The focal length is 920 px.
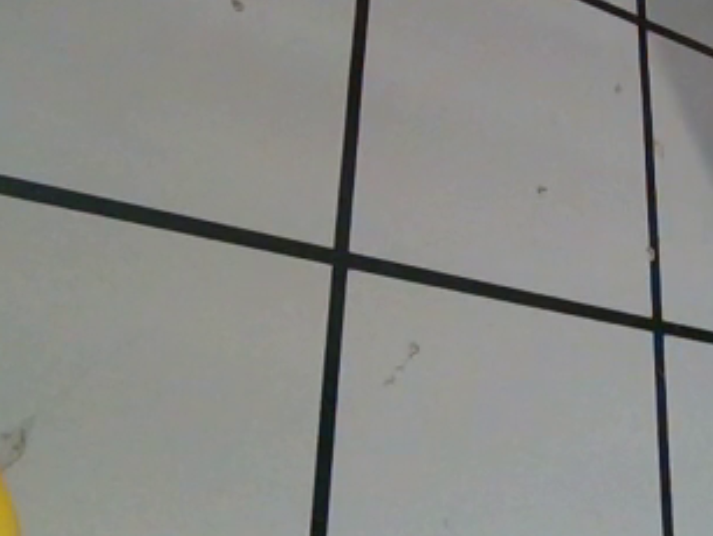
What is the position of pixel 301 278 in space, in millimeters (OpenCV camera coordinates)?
(-12, 2, 208)

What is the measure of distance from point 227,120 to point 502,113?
0.260ft

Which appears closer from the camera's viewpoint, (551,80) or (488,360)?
(488,360)

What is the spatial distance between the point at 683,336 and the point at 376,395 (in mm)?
102

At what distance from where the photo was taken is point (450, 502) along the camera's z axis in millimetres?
213

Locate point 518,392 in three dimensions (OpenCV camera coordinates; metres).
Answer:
(0.040, 0.030, 0.228)

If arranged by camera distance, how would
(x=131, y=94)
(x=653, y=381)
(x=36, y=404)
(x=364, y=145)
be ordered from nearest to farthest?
(x=36, y=404) < (x=131, y=94) < (x=364, y=145) < (x=653, y=381)

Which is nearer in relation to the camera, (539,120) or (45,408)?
(45,408)

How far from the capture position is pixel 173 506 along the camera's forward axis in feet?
0.607

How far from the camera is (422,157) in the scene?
0.231 metres

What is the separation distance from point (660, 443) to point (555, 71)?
0.355 ft

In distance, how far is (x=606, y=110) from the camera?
0.267 meters

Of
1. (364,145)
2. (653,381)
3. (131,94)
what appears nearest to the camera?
(131,94)

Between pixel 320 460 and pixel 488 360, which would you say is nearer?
pixel 320 460

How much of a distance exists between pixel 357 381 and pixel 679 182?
128 millimetres

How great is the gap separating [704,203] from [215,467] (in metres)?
0.172

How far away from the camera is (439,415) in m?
0.216

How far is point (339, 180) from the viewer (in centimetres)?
21.8

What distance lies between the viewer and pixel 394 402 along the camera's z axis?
8.34 inches

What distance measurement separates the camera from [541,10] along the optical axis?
10.40 inches

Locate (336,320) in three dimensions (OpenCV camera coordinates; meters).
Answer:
(-0.004, 0.011, 0.210)

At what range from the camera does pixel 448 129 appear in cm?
23.7

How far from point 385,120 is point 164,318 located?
0.075 m
